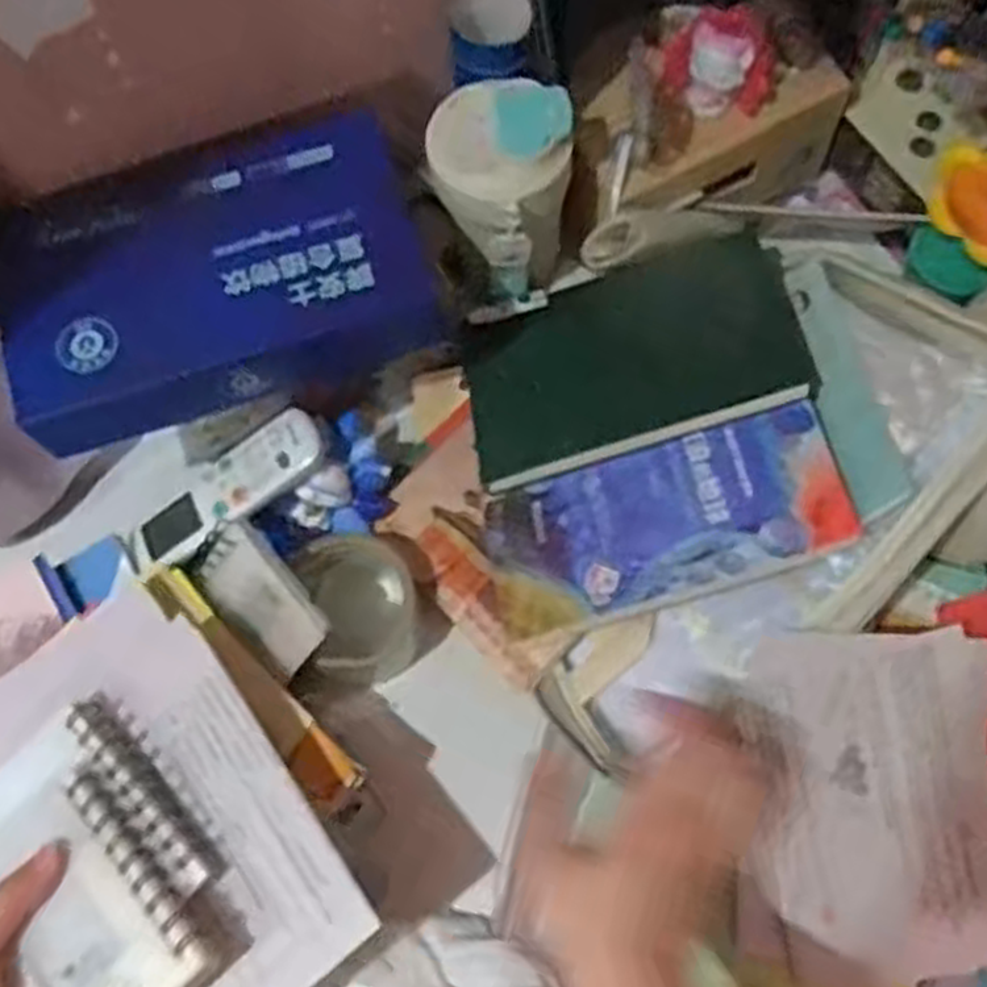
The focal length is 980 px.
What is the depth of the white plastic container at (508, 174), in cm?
64.8
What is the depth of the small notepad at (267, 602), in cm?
59.3
